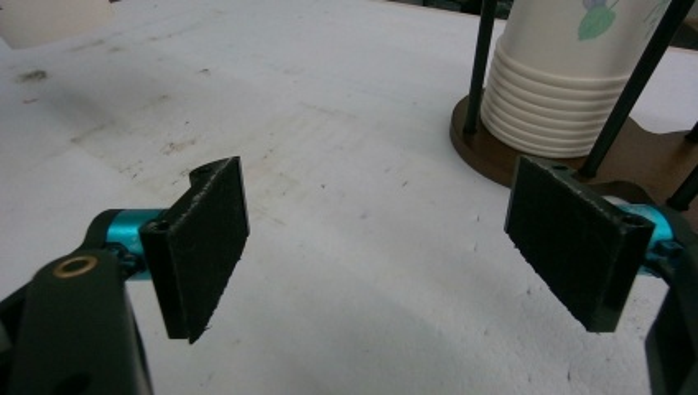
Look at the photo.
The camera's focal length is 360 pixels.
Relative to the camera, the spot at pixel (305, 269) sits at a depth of 6 in.
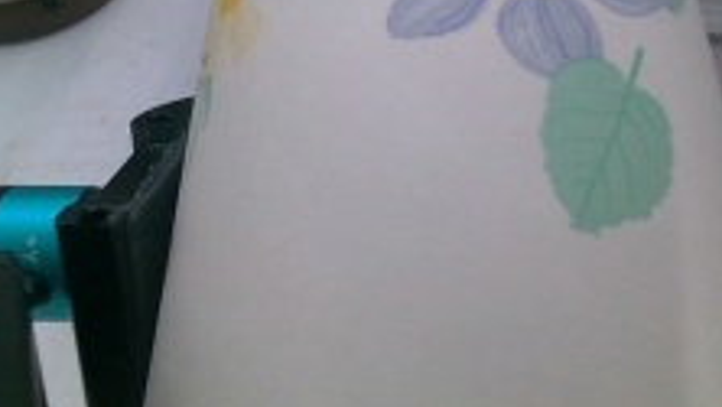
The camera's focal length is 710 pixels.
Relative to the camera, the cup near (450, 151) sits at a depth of 2 in.
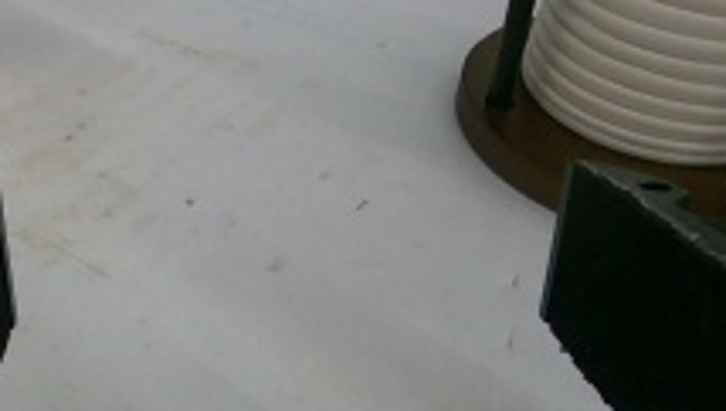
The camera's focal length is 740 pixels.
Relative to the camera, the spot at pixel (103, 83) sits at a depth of 9 in.
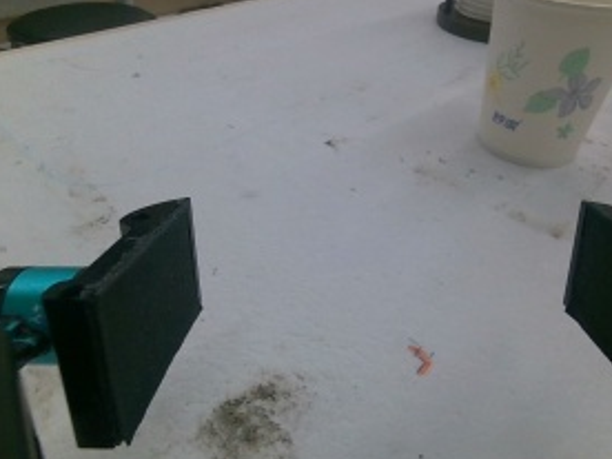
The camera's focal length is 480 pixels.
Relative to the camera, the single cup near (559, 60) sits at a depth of 8 in.
